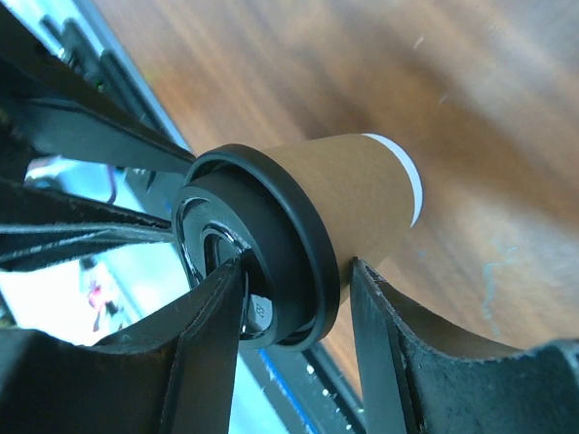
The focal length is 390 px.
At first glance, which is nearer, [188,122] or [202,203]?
[202,203]

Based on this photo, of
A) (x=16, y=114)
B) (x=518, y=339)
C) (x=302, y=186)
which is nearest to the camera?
(x=302, y=186)

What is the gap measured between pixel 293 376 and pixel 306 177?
0.277 meters

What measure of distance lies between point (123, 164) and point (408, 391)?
17.3cm

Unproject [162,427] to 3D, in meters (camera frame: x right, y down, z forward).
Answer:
(-0.022, 0.036, 0.065)

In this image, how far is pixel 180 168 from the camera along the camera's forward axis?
19.8 centimetres

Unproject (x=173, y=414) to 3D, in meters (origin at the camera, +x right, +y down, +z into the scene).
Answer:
(-0.020, 0.034, 0.065)

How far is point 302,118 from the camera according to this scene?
0.774 feet

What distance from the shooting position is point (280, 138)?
0.258 meters

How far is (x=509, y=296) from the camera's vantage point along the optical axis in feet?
0.587

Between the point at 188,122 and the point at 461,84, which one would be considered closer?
the point at 461,84

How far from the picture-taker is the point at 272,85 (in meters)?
0.245

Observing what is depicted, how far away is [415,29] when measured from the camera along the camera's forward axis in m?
0.166

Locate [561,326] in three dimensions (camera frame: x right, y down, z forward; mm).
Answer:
(122, 49, 166)

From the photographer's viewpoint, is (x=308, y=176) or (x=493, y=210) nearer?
(x=308, y=176)

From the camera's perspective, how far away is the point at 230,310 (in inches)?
4.49

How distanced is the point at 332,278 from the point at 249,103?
0.577ft

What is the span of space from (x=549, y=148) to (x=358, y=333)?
0.103 m

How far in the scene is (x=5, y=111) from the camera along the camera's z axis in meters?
0.157

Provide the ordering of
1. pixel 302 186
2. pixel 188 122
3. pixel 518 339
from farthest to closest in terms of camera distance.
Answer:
pixel 188 122 → pixel 518 339 → pixel 302 186

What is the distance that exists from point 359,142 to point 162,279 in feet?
1.391

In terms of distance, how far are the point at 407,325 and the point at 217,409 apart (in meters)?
0.054

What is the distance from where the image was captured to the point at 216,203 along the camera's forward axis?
0.135m
